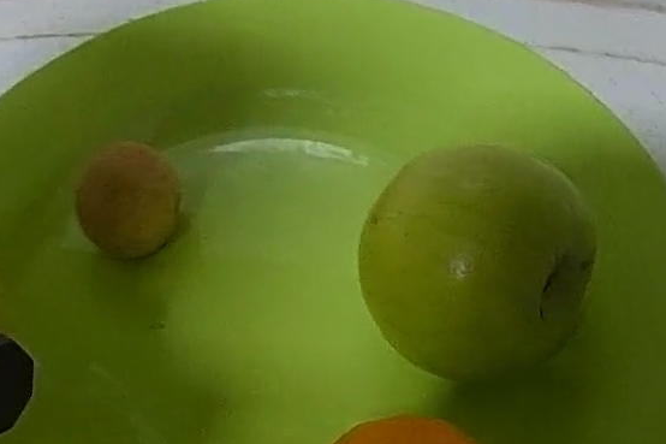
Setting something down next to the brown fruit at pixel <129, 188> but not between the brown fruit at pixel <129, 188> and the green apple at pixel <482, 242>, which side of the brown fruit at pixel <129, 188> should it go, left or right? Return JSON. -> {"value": "left"}
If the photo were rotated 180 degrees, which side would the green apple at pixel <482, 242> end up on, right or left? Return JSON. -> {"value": "left"}
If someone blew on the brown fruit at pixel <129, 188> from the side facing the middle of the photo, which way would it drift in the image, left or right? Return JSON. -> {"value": "left"}
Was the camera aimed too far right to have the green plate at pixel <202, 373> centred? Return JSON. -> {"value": "yes"}
